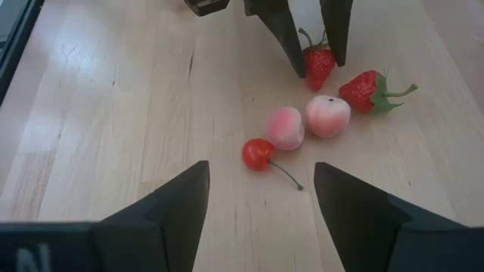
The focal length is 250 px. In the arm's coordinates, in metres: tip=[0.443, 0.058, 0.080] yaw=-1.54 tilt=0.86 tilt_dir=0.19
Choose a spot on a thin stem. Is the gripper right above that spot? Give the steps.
Thin stem: pixel (286, 173)
Spot straight below the gripper: (276, 211)
Gap right in the picture ≈ 0.010 m
Gap up in the picture ≈ 0.027 m
Picture right, in the arm's axes = (cos(yaw), sin(yaw)) = (cos(-1.54), sin(-1.54)) = (0.031, -1.000)
Picture up, in the arm's axes = (-sin(yaw), cos(yaw)) = (1.000, 0.031)
Move = gap right × picture right + gap up × picture up = 0.010 × (0.031, -1.000) + 0.027 × (1.000, 0.031) = (0.027, -0.009) m
Target = tip + move = (0.443, 0.058) + (0.027, -0.009) = (0.470, 0.049) m
Length of the move = √(0.027² + (-0.009)²) = 0.028 m
Lined up (within 0.02 m)? 0.028 ≥ 0.02, so no
